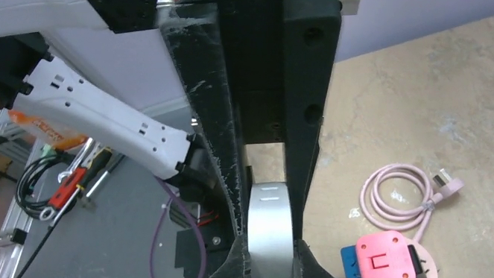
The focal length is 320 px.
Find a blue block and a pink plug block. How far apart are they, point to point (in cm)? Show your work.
Blue block: at (349, 253), depth ≈ 39.1 cm
Pink plug block: at (384, 258), depth ≈ 35.8 cm
Difference in the image plane ≈ 3.2 cm
Depth difference = 39.1 - 35.8 = 3.3 cm
Straight-line distance = √(difference in the image plane² + depth difference²) = √(3.2² + 3.3²) = 4.6 cm
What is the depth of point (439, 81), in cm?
57.0
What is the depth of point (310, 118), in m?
0.139
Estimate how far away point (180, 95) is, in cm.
75.6
